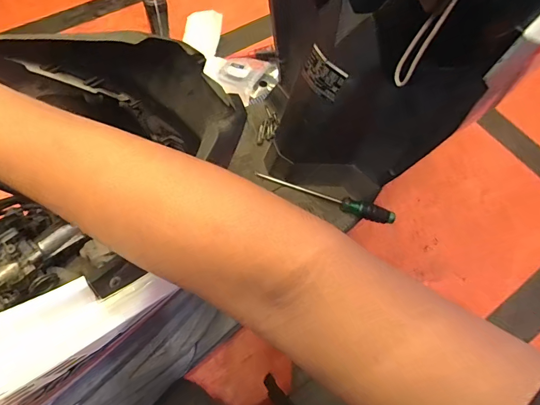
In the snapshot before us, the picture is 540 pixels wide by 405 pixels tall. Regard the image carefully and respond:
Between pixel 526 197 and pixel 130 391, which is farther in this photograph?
pixel 526 197

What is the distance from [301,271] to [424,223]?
1018mm

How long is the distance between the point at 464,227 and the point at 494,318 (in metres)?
0.271

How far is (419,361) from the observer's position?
0.176m

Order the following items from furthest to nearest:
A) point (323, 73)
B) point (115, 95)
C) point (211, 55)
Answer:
point (211, 55) → point (323, 73) → point (115, 95)

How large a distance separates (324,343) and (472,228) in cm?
111.6

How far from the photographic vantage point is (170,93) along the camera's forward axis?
48.8cm

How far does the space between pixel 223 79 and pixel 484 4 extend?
93.0cm

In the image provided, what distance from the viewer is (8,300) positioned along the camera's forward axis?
0.426 metres

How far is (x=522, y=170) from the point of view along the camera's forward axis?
1219mm

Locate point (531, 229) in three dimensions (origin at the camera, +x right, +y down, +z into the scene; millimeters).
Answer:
(775, 80, 1166)

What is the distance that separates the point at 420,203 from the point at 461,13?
31.53 inches

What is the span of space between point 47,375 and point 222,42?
1.455m

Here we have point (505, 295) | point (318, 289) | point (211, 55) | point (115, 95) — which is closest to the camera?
point (318, 289)

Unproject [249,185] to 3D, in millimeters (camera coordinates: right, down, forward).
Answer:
(-13, -10, 224)

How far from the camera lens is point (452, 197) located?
1.167 metres

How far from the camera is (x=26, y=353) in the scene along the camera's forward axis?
23.8 centimetres

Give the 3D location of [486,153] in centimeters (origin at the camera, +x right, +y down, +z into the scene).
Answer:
(64.8, -14.8, 117.4)

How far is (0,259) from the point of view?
44.5cm

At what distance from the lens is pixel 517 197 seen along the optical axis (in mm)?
1188

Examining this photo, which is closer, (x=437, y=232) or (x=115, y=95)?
(x=115, y=95)

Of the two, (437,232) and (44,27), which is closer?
(437,232)

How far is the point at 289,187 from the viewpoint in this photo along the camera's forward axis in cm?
77.6
